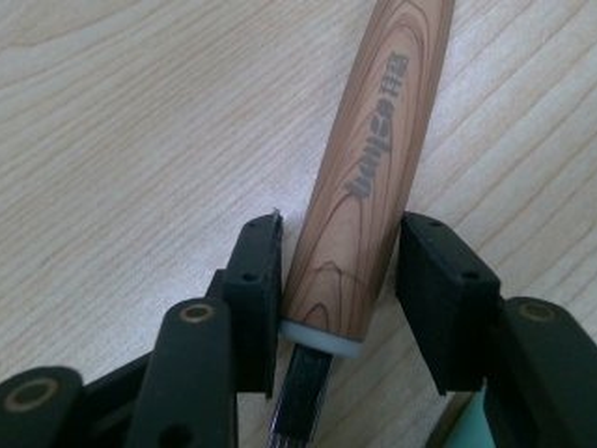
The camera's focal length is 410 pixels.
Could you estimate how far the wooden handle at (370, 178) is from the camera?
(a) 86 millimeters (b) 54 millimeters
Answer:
a
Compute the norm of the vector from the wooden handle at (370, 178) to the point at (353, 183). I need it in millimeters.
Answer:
4 millimeters
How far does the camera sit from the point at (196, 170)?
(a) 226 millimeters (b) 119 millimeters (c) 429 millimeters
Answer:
b
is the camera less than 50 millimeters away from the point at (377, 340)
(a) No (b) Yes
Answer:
a
